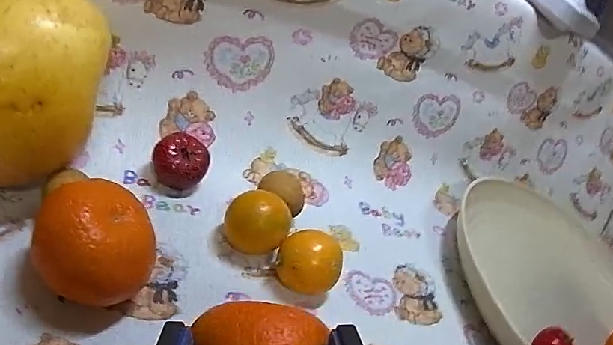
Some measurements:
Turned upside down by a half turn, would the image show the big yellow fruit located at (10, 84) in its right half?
Yes

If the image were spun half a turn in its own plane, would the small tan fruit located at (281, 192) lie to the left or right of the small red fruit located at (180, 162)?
Left

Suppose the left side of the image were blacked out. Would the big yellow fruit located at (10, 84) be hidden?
Yes

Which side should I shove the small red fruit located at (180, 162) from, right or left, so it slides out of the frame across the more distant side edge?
Left

